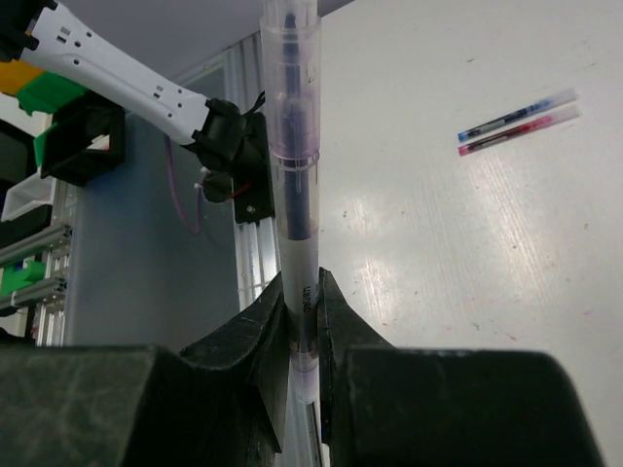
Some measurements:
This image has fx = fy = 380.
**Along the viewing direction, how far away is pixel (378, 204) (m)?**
It's roughly 0.535 m from the lens.

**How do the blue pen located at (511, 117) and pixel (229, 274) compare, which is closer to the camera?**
I'd say the blue pen located at (511, 117).

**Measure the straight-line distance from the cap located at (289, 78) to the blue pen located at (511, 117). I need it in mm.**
Straight line: 509 mm.

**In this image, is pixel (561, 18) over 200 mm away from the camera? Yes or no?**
Yes.

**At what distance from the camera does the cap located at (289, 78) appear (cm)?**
I'd estimate 6.4 cm.

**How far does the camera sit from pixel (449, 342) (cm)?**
44.5 cm.

